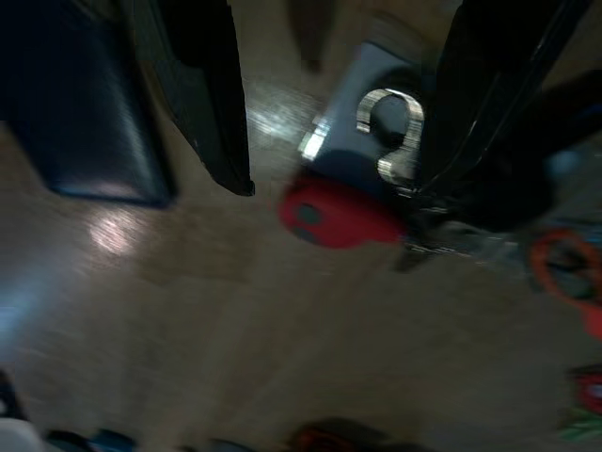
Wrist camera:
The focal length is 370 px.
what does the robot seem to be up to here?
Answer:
picking up a set of keys
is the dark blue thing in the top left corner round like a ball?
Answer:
no, it's flat with straight edges and a rounded corner.
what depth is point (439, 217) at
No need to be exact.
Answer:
roughly 0.14 m
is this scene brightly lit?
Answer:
no, it's pretty dim with just a few shiny reflections.
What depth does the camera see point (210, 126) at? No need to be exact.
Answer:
roughly 0.08 m
